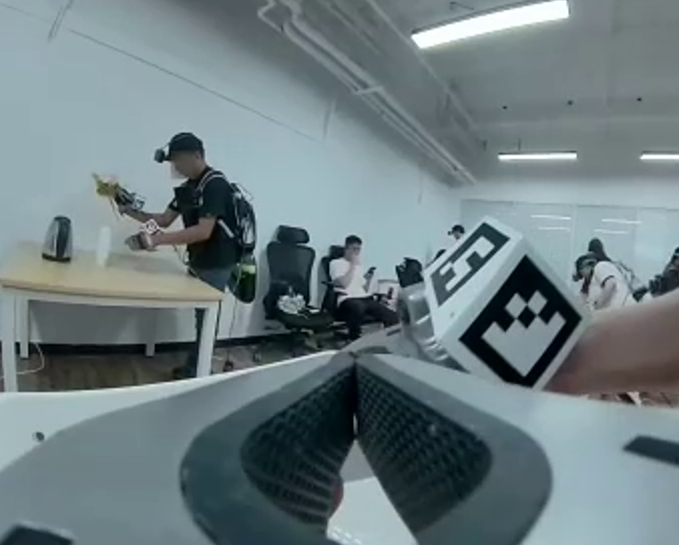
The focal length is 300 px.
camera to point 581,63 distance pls ~250.2 cm
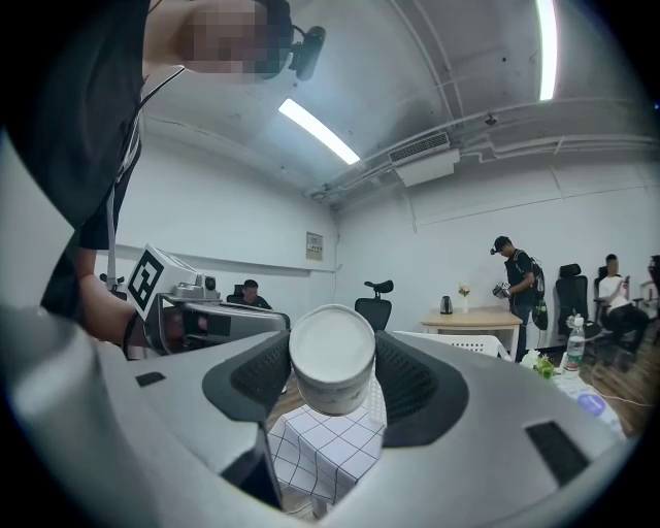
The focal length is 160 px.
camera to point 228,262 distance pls ~208.5 cm
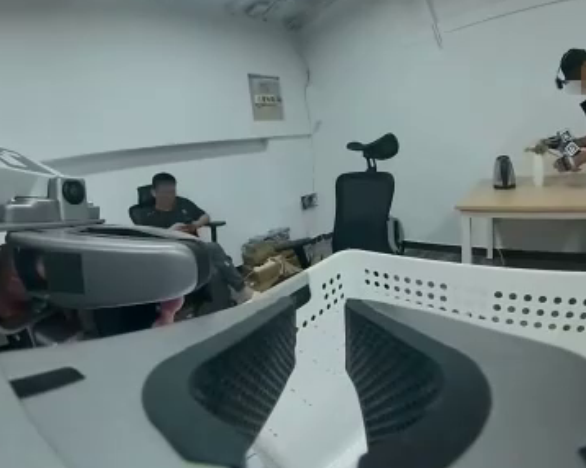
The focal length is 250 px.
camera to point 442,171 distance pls ~211.3 cm
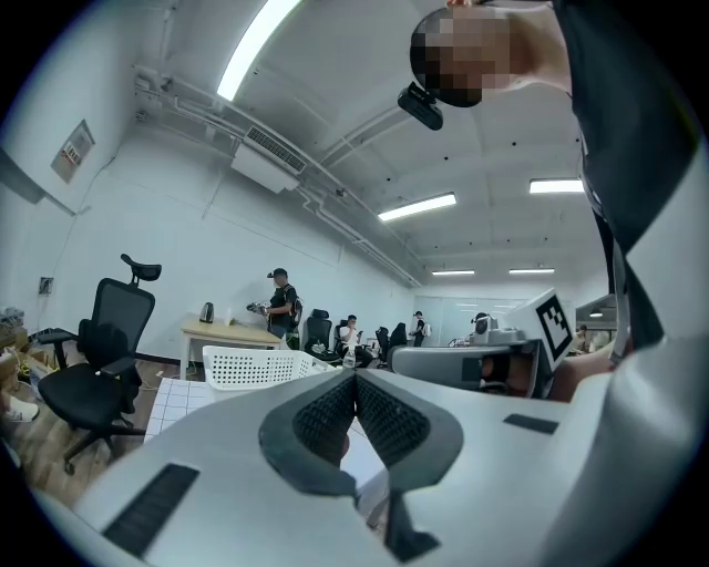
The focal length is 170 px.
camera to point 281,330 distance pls ~224.3 cm
